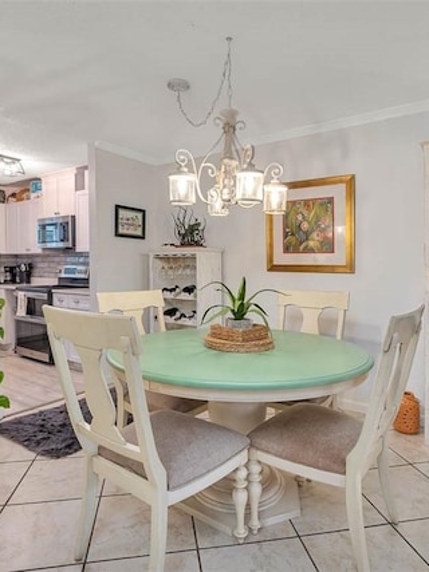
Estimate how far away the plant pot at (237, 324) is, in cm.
192.9
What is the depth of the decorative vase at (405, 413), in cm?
266.4
